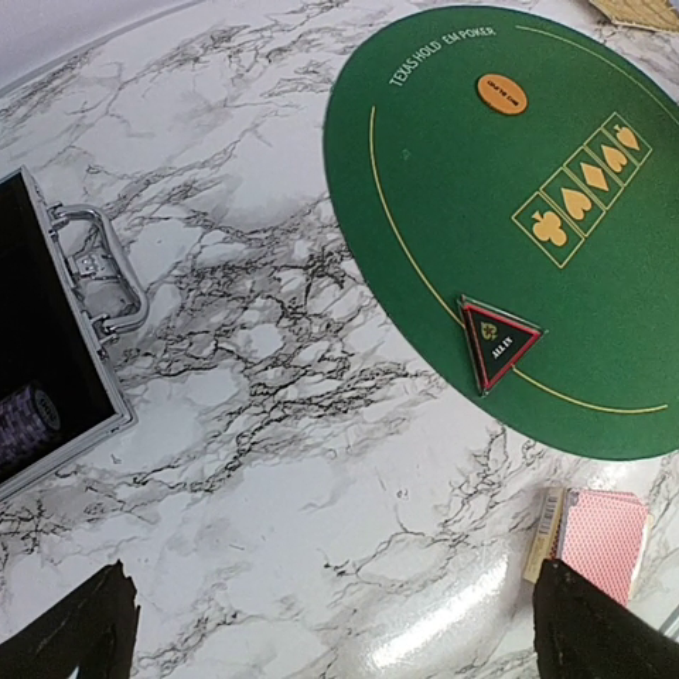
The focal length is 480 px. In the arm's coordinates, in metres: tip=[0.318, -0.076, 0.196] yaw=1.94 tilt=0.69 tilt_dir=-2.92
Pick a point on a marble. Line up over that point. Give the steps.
Marble: pixel (311, 509)
Spot straight below the gripper: (296, 517)
Error right in the image ≈ 0.009 m
Error up in the image ≈ 0.005 m
Image right, in the arm's axes = (cos(yaw), sin(yaw)) = (cos(1.94), sin(1.94)) = (-0.361, 0.933)
Image up, in the arm's axes = (-sin(yaw), cos(yaw)) = (-0.933, -0.361)
Move = error right × image right + error up × image up = 0.009 × (-0.361, 0.933) + 0.005 × (-0.933, -0.361) = (-0.008, 0.007) m
Target = tip + move = (0.318, -0.076) + (-0.008, 0.007) = (0.310, -0.069) m
Length of the move = √((-0.008)² + 0.007²) = 0.011 m
Lined up before the move (within 0.02 m)? 0.011 < 0.02, so yes
